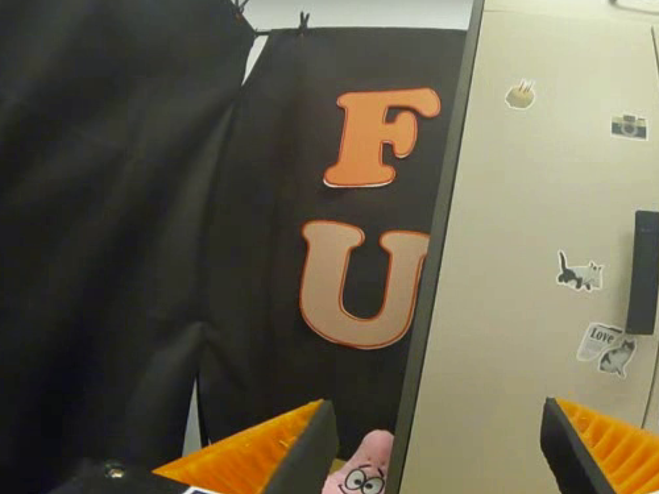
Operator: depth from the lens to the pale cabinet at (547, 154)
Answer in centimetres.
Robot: 46.0 centimetres.
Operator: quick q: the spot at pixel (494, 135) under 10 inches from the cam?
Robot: no
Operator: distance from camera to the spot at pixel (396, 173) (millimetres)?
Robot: 1002 millimetres, roughly.
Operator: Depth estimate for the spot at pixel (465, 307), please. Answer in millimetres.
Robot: Its depth is about 473 millimetres.
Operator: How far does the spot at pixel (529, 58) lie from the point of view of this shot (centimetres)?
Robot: About 47.9 centimetres.
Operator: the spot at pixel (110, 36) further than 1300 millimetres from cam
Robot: no
